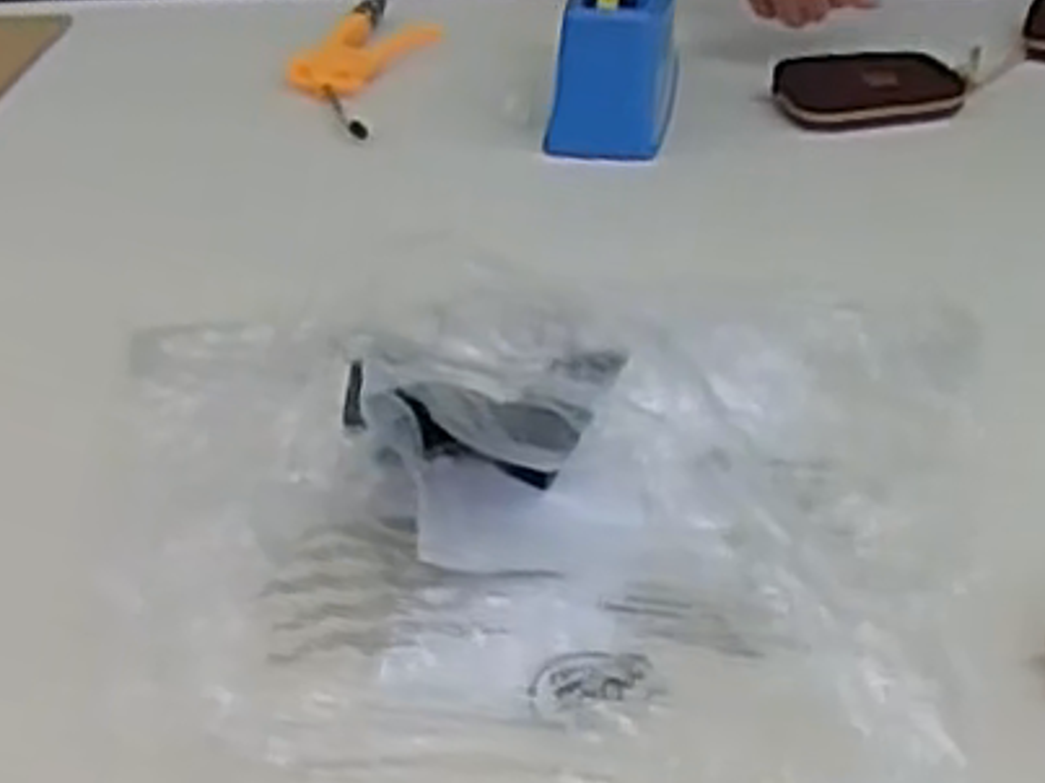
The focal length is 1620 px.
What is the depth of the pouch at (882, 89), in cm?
105.8
